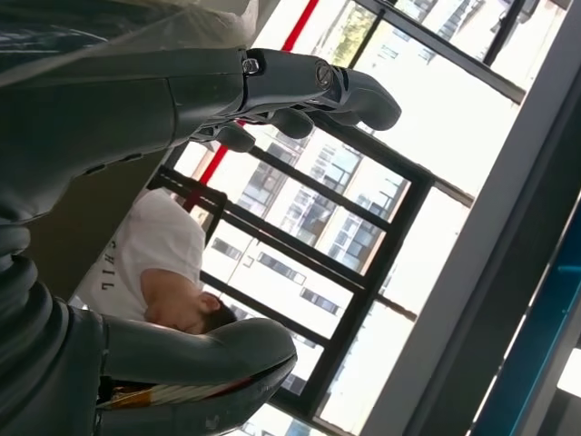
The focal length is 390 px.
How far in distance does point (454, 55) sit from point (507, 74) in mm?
414

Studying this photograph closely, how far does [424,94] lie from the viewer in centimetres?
246.4

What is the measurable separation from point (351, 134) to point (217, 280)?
3.901 feet

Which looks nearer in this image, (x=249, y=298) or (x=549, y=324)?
(x=549, y=324)

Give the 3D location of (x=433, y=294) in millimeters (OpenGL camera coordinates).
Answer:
(792, -426, -2153)

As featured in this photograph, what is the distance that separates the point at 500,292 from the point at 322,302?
3.207 ft

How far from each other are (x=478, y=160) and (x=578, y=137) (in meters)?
0.559

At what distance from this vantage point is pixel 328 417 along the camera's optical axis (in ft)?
7.227

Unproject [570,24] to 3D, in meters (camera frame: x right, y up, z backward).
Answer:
(1.777, 1.230, -2.448)

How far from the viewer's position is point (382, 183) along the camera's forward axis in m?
2.401

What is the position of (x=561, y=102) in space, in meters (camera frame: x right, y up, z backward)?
(1.670, 0.713, -2.377)

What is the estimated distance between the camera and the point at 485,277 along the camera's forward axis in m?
2.158

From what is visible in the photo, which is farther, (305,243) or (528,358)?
(305,243)

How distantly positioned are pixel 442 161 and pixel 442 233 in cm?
45.1

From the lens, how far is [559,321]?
1.434m

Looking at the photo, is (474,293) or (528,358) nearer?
(528,358)

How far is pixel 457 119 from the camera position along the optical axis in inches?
96.69

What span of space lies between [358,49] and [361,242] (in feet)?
3.943

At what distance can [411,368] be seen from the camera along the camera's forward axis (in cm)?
208.8

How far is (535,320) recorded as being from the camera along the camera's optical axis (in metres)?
1.446

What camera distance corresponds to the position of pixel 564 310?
1.444 m
